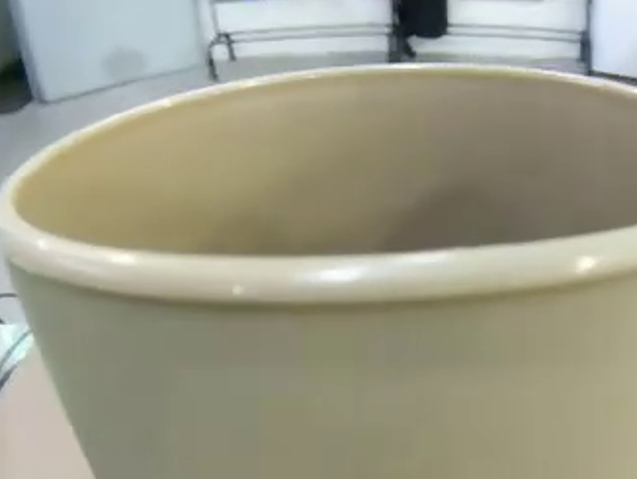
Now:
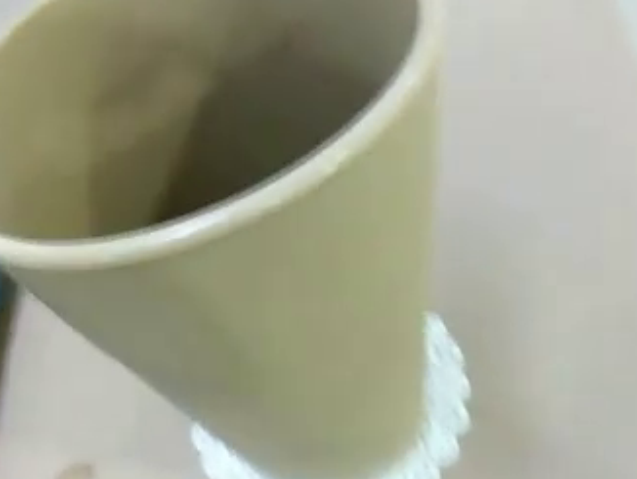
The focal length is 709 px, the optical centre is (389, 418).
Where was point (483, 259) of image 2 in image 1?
out of view
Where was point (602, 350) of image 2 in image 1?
out of view
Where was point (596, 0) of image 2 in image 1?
out of view
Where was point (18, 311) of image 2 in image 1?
out of view
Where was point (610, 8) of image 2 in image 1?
out of view
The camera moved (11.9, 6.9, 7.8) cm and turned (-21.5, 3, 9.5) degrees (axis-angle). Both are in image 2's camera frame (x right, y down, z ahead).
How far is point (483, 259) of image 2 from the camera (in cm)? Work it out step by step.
Same point in image 1: out of view, so can't triangulate
Depth ≈ 25.9 cm
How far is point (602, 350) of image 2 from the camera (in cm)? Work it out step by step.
Same point in image 1: out of view, so can't triangulate
Depth ≈ 24.0 cm
